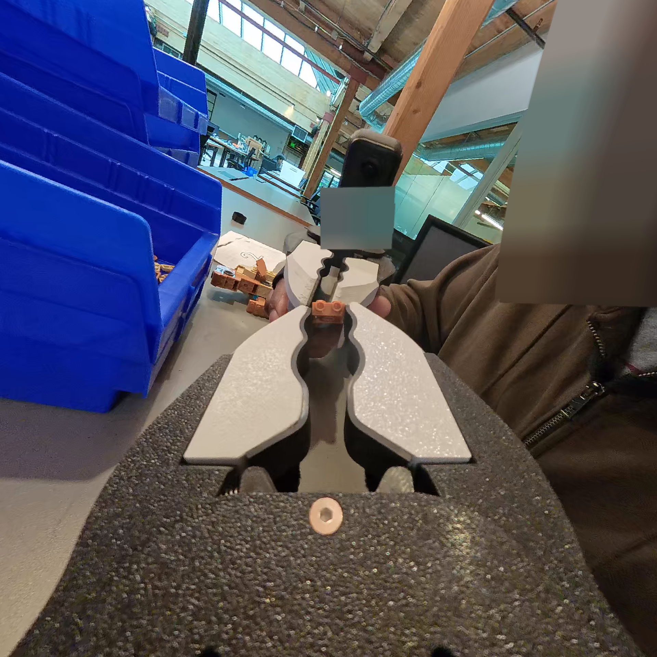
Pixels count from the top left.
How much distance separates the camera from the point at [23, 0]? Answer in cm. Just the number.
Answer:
21.0
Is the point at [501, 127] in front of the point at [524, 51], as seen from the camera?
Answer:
no
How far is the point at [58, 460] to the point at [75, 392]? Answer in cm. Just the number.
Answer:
3.4
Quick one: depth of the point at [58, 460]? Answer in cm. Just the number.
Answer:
13.9
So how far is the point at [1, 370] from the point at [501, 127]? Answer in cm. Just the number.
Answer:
473.9
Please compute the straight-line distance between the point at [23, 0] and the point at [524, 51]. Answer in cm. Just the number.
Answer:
433.5
